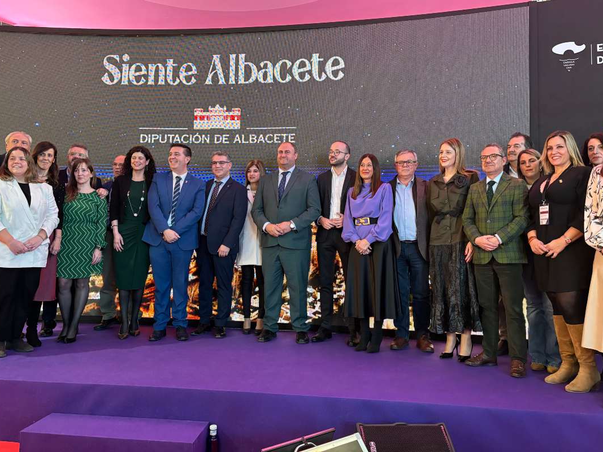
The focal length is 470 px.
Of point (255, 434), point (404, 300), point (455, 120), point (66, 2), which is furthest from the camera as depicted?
point (66, 2)

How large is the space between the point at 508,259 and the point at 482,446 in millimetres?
1239

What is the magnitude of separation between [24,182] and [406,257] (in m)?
2.97

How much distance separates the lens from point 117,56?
510 centimetres

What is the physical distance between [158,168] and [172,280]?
150 centimetres

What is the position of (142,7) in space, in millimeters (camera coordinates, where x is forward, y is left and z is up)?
(5548, 1879, 2575)

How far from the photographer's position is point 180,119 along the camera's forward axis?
503 cm

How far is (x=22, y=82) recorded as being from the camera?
5098 millimetres

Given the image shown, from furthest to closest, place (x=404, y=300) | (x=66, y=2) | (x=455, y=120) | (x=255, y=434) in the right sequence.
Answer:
(x=66, y=2) > (x=455, y=120) > (x=404, y=300) > (x=255, y=434)

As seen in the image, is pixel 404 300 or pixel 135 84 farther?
pixel 135 84

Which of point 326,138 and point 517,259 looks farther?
point 326,138

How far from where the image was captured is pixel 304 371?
10.1 ft

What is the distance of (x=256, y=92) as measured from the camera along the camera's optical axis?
16.3 feet

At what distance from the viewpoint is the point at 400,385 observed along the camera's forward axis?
281 cm

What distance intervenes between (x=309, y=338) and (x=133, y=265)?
1632 mm

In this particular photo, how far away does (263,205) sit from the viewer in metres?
4.16

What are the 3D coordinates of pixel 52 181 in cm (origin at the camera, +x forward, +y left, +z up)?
(380, 201, 36)

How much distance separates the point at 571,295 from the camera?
282 centimetres

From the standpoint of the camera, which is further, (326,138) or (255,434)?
(326,138)

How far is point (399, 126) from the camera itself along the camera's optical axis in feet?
15.2

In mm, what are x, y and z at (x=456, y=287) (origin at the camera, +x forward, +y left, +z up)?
(3422, -1127, -445)

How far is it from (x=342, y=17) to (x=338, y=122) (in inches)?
59.8

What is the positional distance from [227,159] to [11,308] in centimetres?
204
